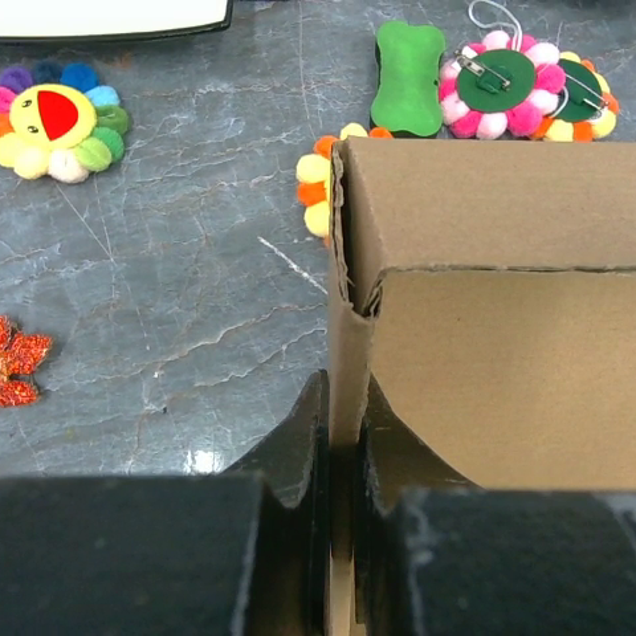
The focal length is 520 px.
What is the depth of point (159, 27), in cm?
26.1
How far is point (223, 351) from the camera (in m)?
0.259
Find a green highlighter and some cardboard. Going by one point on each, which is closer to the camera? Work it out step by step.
Green highlighter: pixel (410, 49), depth: about 28.9 cm
Cardboard: pixel (550, 305), depth: about 16.3 cm
Compare the depths: 16.3 < 28.9
Closer: cardboard
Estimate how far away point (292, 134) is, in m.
0.292
